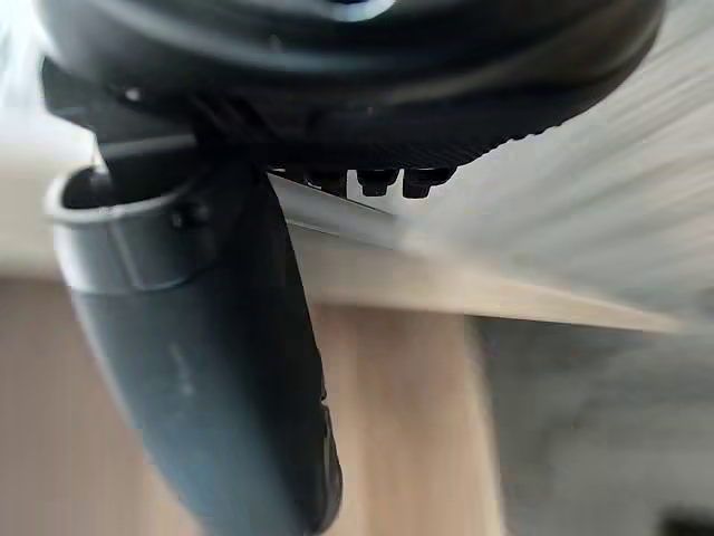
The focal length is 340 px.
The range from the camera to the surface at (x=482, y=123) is 6 cm.
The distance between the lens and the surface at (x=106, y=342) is 5 cm.
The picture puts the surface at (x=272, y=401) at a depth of 6 cm.
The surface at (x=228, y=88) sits 5 cm from the camera.
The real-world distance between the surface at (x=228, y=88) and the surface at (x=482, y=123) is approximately 4 cm.
